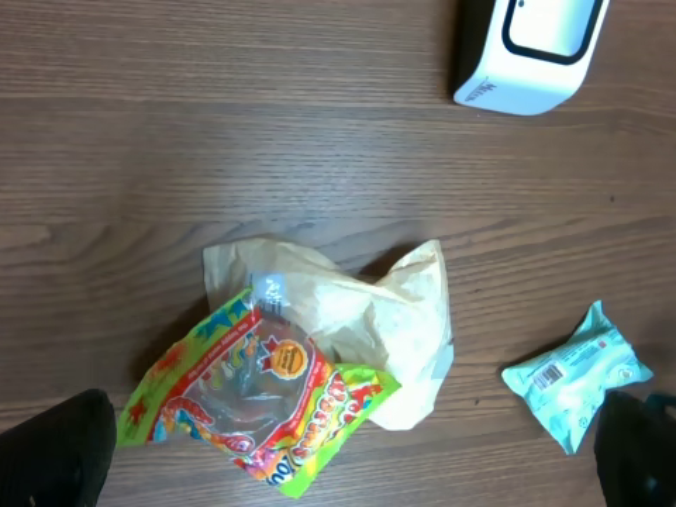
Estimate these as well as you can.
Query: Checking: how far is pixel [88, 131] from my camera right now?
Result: roughly 32.7 centimeters
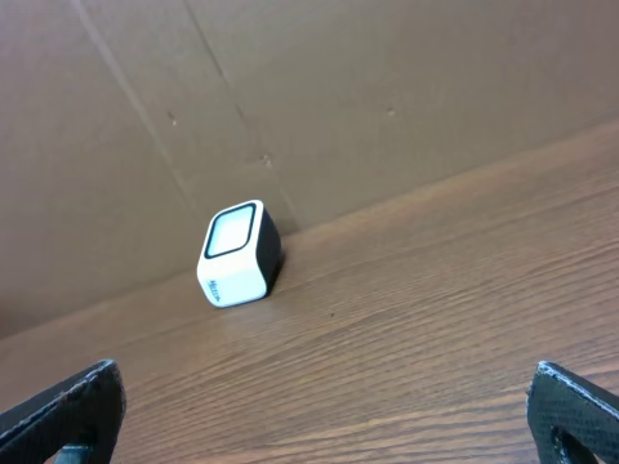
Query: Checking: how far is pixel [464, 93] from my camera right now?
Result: roughly 54.5 centimeters
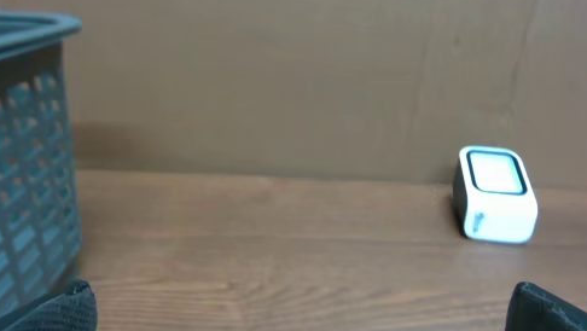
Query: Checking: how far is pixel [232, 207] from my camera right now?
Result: roughly 59.4 centimeters
